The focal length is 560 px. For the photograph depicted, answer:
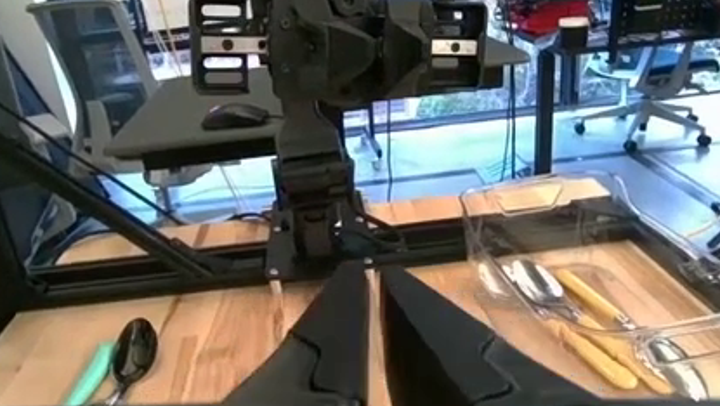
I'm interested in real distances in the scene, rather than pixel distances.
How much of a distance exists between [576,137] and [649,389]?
3.256 meters

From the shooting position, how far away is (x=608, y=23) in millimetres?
2280

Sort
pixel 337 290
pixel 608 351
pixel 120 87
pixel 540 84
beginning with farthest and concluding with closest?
pixel 540 84 → pixel 120 87 → pixel 608 351 → pixel 337 290

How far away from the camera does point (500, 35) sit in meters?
2.757

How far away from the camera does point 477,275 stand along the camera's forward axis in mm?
628

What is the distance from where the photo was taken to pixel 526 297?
1.847 feet

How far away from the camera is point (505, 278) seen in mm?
587

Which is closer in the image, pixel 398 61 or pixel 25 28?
pixel 398 61

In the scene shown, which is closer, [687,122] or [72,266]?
[72,266]

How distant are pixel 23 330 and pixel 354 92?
49.4cm

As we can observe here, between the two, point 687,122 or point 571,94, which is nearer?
point 687,122

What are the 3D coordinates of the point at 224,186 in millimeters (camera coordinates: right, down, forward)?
(-697, -86, 2864)

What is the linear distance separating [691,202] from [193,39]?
9.130ft

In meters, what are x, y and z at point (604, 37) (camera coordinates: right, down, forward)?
(0.955, -0.650, 2.227)

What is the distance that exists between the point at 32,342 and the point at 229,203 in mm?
2156

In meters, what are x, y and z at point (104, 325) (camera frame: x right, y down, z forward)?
(-0.278, 0.133, 0.601)

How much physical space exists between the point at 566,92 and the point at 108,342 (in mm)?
3600

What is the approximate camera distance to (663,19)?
2.096 metres

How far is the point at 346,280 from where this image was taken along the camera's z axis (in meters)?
0.096

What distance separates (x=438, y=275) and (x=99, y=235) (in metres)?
0.481

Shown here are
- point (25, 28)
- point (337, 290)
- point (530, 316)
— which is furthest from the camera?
point (25, 28)

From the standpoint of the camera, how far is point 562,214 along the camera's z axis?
0.692 metres

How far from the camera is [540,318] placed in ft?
1.783
